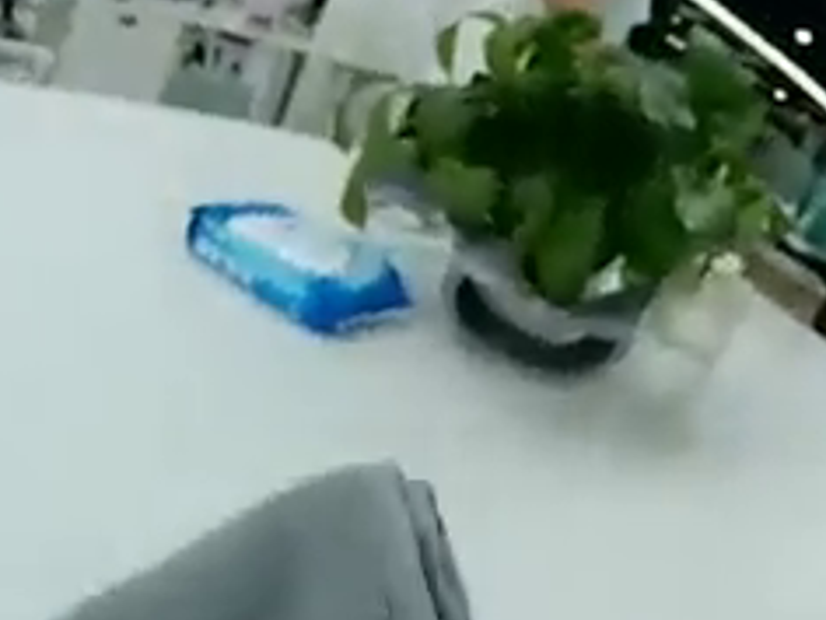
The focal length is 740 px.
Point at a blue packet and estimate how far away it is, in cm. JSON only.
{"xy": [306, 267], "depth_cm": 53.4}
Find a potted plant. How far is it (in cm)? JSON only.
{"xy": [586, 169], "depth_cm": 52.9}
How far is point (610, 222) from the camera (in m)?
0.517
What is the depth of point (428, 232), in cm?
85.0
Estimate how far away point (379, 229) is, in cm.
81.5
